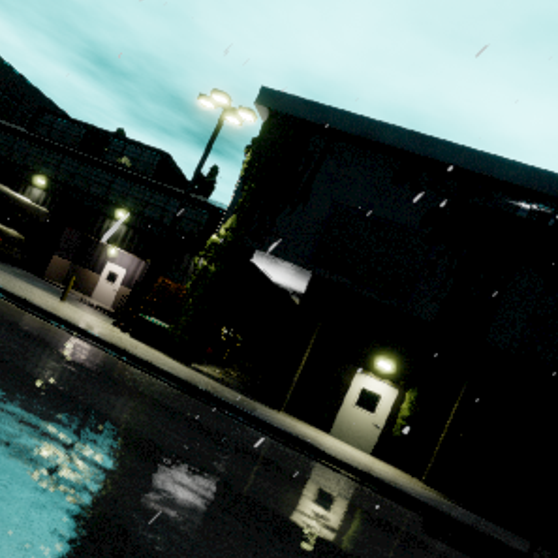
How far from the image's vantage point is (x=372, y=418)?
68.1 ft

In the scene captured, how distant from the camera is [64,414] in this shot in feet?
29.2

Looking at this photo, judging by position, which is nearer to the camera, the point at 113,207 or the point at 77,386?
the point at 77,386

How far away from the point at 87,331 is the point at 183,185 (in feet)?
80.5

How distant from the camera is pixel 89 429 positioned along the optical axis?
874 centimetres

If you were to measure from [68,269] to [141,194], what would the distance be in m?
7.07

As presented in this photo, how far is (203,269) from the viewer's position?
22.3 metres

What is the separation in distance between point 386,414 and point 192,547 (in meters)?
15.2

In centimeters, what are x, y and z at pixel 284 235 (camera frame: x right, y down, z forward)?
(12, -159, 2258)

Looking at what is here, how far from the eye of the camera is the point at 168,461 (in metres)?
9.09

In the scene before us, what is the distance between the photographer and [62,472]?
6.55 metres

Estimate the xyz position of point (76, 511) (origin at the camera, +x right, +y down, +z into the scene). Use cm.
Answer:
(-201, 230, 571)

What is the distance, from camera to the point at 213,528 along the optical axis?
23.4 ft

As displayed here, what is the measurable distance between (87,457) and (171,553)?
7.07 feet

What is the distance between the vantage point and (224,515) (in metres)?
7.81

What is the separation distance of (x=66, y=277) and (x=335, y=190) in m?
20.9

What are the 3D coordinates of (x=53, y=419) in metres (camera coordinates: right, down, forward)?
(-3.27, 2.04, 8.34)

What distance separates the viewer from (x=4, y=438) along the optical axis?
6.70m

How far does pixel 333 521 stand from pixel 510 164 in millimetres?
14281
